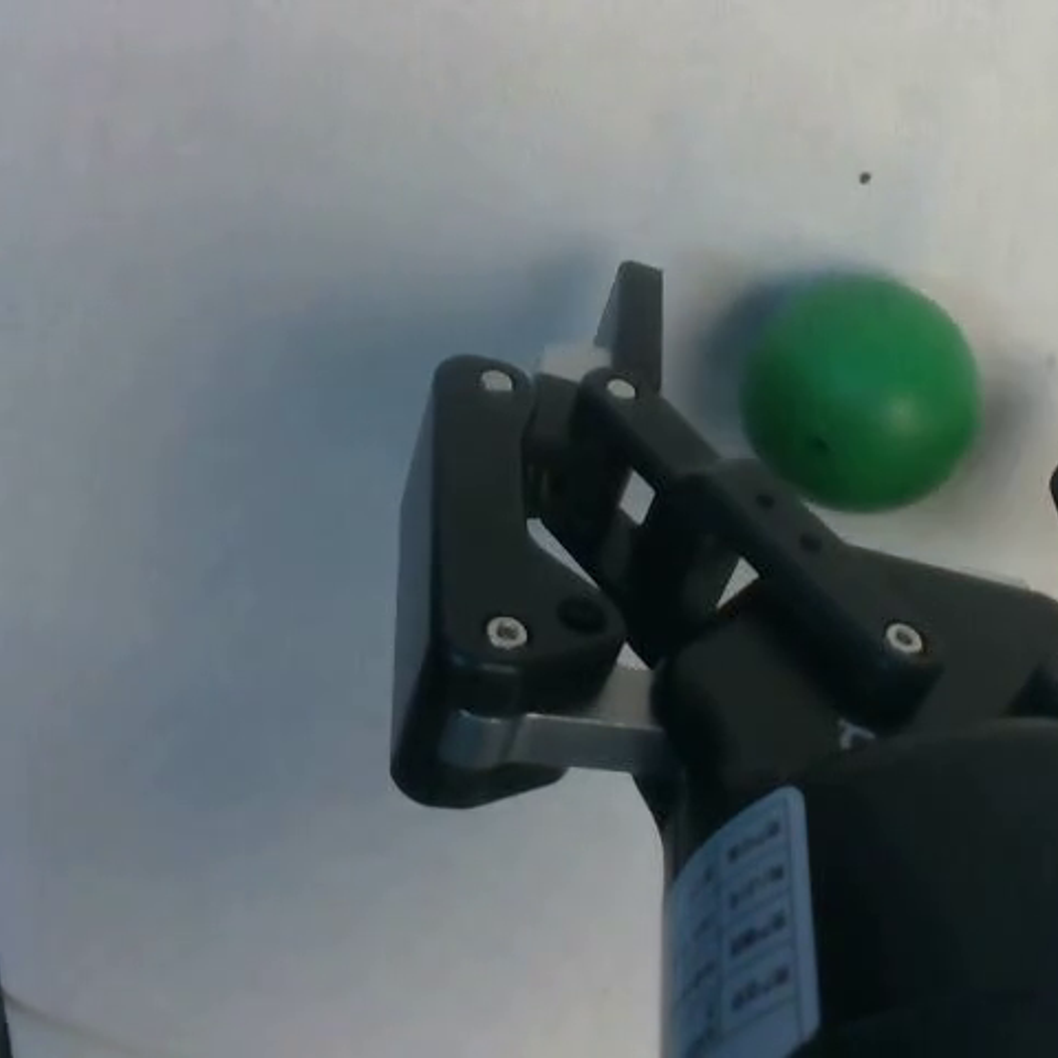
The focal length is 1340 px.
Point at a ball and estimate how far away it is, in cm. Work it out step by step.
Location: (862, 393)
Opposite edges: (739, 392), (981, 392)
Span in the image = 981 - 739 = 242 px
Physical span ≈ 4.4 cm
Depth = focal length * physical span / span in the image = 1340 * 4.4 / 242 = 24.4 cm
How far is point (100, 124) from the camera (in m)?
0.239
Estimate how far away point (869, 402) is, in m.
0.233
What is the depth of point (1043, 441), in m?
0.285
